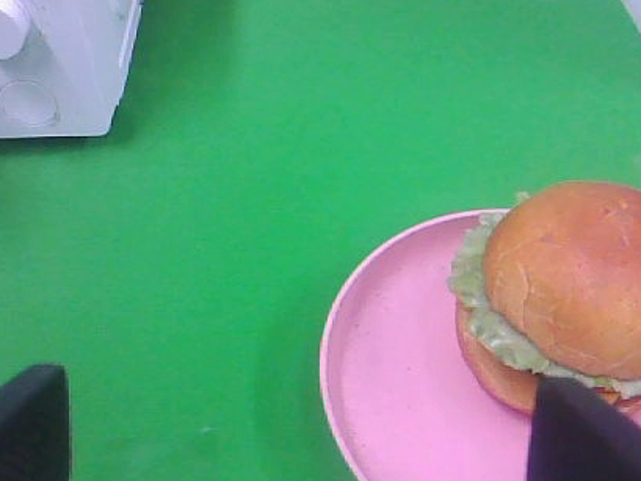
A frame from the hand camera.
<question>To aim at the pink plate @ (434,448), where should the TCP go, across and up or down?</question>
<answer>6.3 centimeters to the right / 15.7 centimeters down</answer>
<question>Should the end effector go left or right so it's aligned with the round button @ (27,101)?</question>
<answer>left</answer>
<question>Which side would I find the burger on relative to my fingers, left or right?</question>
<answer>right</answer>
<question>After going 30 centimeters forward, am I still short of the pink plate?</question>
<answer>nope</answer>
